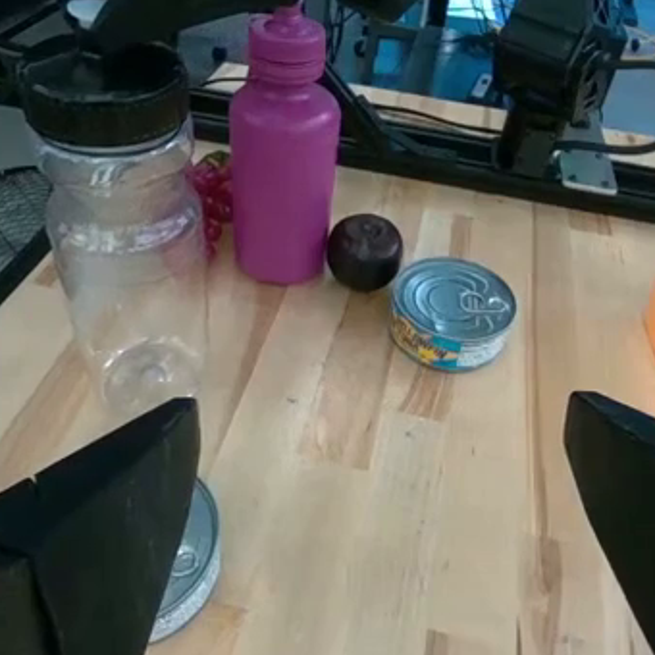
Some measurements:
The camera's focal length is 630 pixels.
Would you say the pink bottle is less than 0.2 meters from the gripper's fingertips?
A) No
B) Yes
A

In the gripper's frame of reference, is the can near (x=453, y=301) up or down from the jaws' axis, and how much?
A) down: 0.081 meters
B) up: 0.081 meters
A

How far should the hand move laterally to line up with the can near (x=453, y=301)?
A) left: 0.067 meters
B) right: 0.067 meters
B

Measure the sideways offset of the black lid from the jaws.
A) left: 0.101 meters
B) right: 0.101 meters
A

